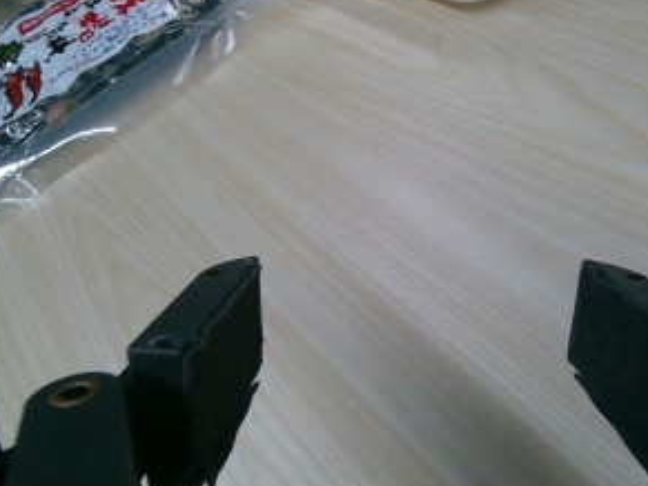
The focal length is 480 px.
The packet at (41, 63) appears at a camera distance of 0.300 meters.
Point (622, 471) appears at a camera distance of 0.119 meters.
Point (584, 203) appears at a camera distance of 0.161 meters.
Point (87, 212) appears at a camera distance of 0.243 meters.
Point (312, 473) appears at a camera distance of 0.145 meters.
Point (586, 177) appears at a camera distance of 0.165 meters.
Seen from the camera, point (230, 172) lies at a depth of 0.226 meters.
In camera coordinates, point (646, 273) has a depth of 0.142 meters.
